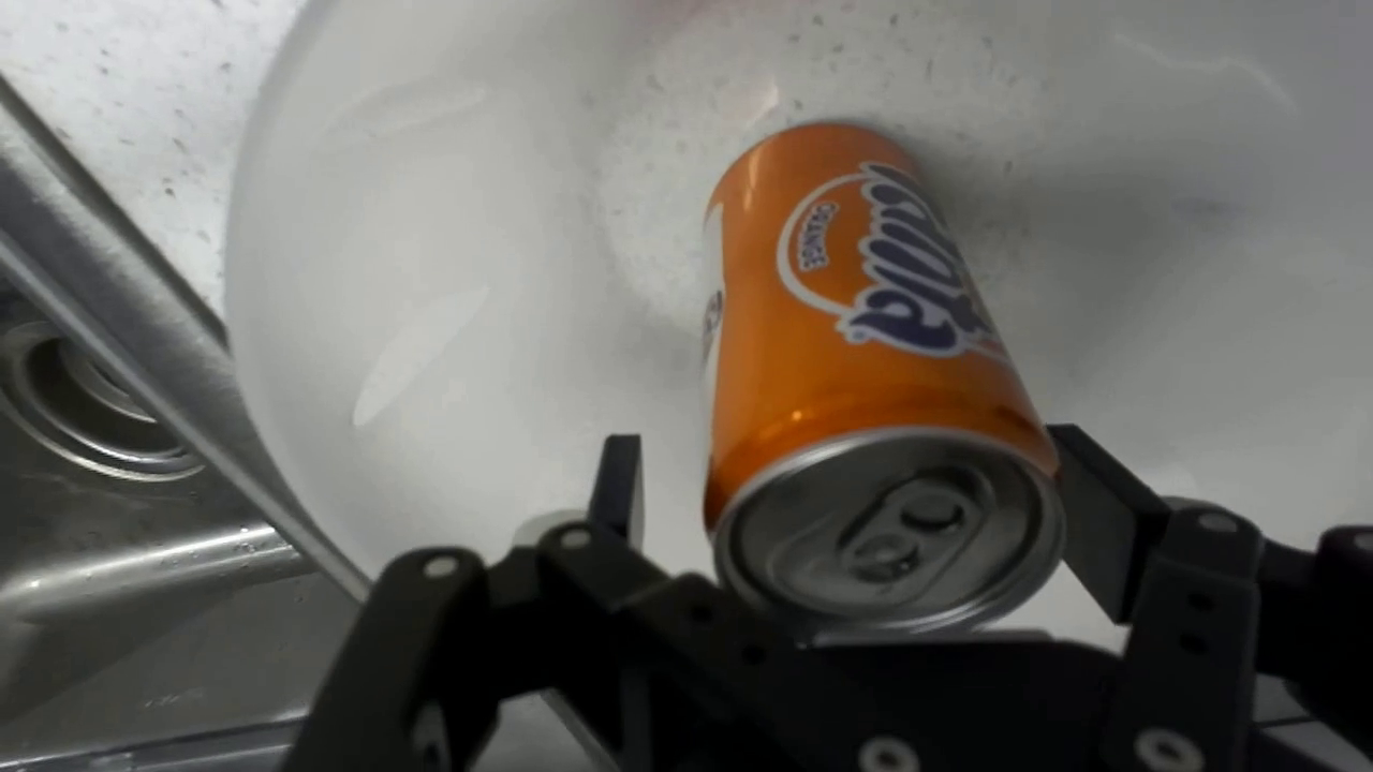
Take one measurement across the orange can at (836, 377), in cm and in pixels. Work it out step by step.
Real span ~ 5.2 cm
Edge pixels: (708, 377), (1019, 377)
Span in the image = 1019 - 708 = 311 px
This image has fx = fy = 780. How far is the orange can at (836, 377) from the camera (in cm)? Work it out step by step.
Distance from the camera = focal length * real span / span in the image = 780 * 5.2 / 311 = 13.0 cm
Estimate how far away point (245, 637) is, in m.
0.443
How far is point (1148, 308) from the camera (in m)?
0.220
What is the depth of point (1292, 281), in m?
0.214
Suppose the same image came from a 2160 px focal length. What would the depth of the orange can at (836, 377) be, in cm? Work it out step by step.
Distance from the camera = focal length * real span / span in the image = 2160 * 5.2 / 311 = 36.1 cm
